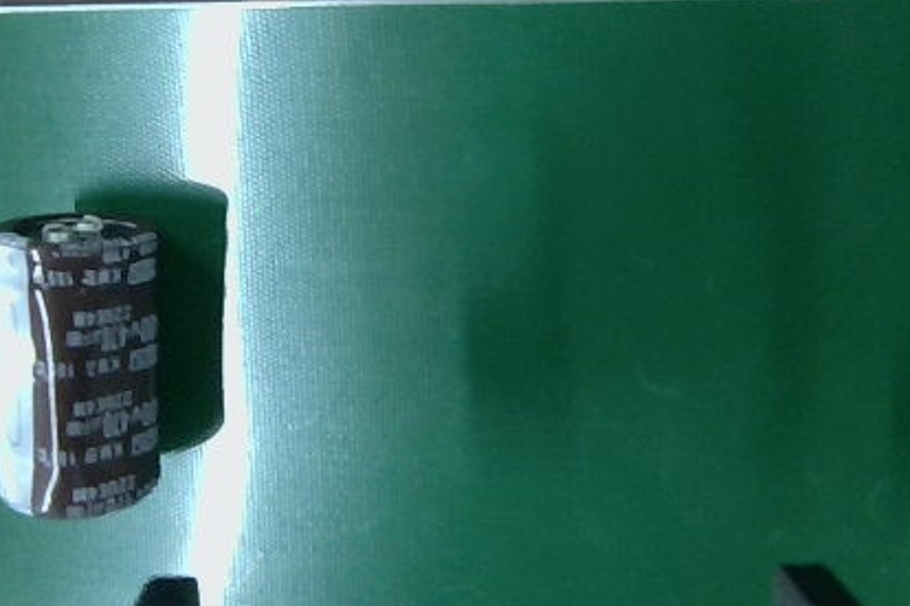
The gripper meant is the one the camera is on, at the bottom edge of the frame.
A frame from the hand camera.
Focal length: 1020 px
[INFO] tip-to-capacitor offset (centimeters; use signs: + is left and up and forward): (7.2, 3.3, 3.0)
